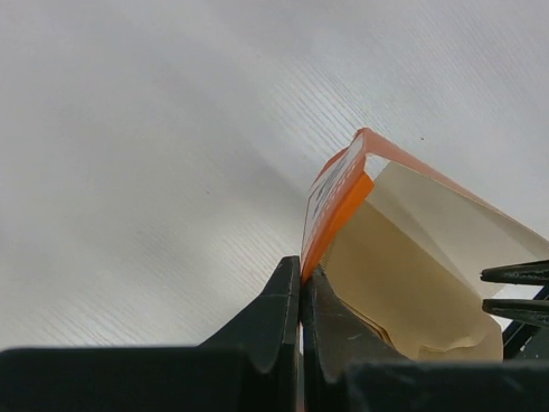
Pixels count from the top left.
Depth of the point at (x=134, y=180) from the viewer?
a. 22.8 cm
b. 15.4 cm
c. 10.4 cm
d. 33.8 cm
d
What's the z-distance of the point at (x=147, y=195) from the camera?
a. 34.1 cm
b. 74.2 cm
c. 50.3 cm
a
Please report the distance between the lens and the point at (x=480, y=26).
a. 78.7 cm
b. 164.6 cm
c. 37.6 cm
c
Guess how far the point at (x=529, y=171) is from the lens.
a. 99.1 cm
b. 63.0 cm
c. 25.5 cm
d. 40.0 cm
d
Distance between the point at (x=107, y=13) and the point at (x=134, y=180) please
a. 20.5 cm
b. 12.1 cm
b
